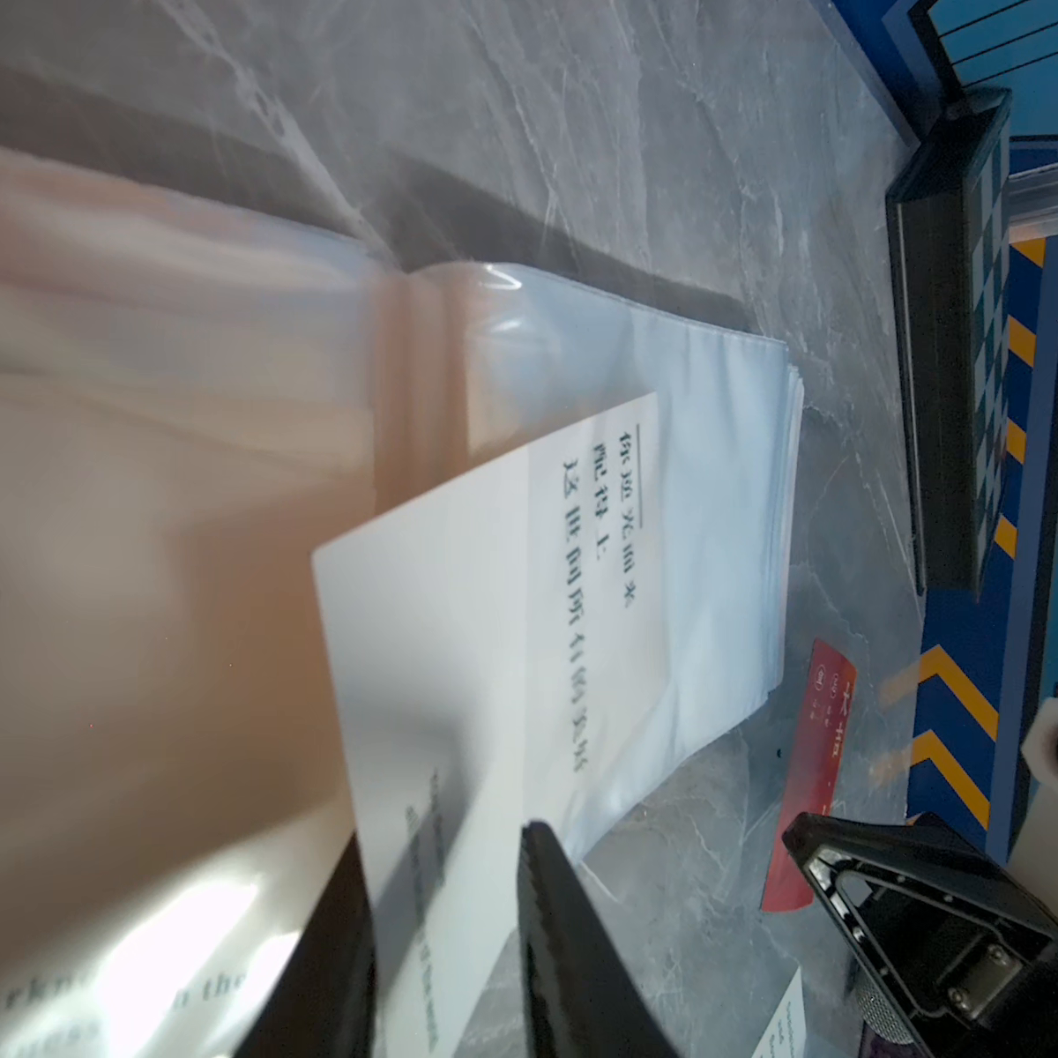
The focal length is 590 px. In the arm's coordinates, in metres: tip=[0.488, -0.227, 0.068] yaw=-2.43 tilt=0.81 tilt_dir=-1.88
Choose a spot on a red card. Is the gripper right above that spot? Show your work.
Red card: at (820, 736)
Where the gripper would land: (445, 845)
Error right in the image ≈ 0.335 m
Error up in the image ≈ -0.094 m (measured in the arm's xy plane; from this camera angle, the point appears above the landing spot)
Image right, in the arm's axes = (cos(yaw), sin(yaw)) = (cos(-2.43), sin(-2.43)) = (-0.757, -0.653)
Image up, in the arm's axes = (-sin(yaw), cos(yaw)) = (0.653, -0.757)
Move = error right × image right + error up × image up = 0.335 × (-0.757, -0.653) + (-0.094) × (0.653, -0.757) = (-0.315, -0.148) m
New position = tip + move = (0.488, -0.227) + (-0.315, -0.148) = (0.173, -0.375) m
Length of the move = √((-0.315)² + (-0.148)²) = 0.348 m
Lined up (within 0.02 m)? 0.348 ≥ 0.02, so no
